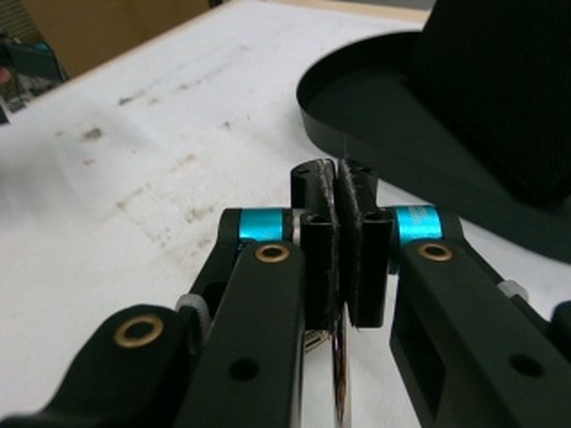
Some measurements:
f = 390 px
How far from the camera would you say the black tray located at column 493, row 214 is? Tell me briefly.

Approximately 20.0 centimeters.

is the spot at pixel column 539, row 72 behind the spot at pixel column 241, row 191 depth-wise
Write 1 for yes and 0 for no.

0

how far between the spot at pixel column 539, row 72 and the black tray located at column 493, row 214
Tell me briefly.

It comes to 9.3 centimeters.

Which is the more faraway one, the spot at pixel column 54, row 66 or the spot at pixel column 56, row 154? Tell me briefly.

The spot at pixel column 56, row 154.

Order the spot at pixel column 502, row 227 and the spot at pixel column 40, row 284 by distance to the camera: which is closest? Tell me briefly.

the spot at pixel column 502, row 227

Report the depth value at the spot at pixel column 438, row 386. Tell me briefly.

It's roughly 6.9 centimeters from the lens.

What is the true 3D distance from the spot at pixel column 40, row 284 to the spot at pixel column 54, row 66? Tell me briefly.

The distance is about 17.0 centimeters.

